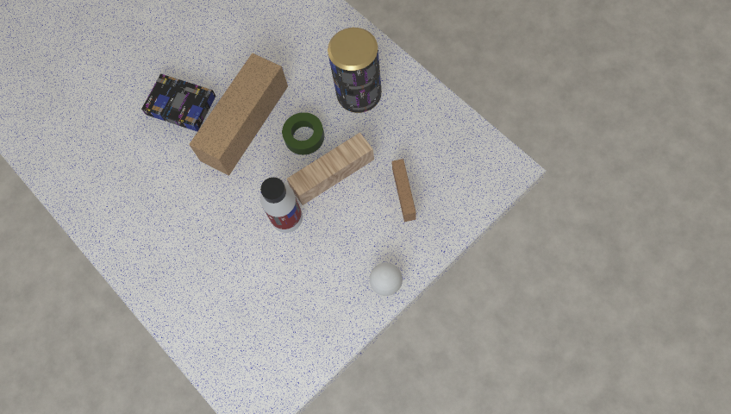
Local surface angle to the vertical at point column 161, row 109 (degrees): 89°
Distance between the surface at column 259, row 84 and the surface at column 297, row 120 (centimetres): 7.2 centimetres
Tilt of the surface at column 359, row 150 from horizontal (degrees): 1°
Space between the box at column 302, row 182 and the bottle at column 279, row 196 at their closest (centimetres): 0.5 centimetres
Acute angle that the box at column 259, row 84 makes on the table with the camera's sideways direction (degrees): 61°
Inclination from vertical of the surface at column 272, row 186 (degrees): 90°
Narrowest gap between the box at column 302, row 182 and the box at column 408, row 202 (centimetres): 3.0 centimetres
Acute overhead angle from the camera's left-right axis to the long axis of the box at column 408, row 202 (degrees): 79°
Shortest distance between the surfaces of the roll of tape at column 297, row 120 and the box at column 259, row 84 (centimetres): 3.5 centimetres
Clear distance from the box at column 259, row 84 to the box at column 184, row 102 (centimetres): 2.9 centimetres
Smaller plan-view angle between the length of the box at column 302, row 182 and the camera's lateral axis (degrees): 34°
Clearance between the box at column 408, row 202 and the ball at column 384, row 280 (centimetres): 6.7 centimetres
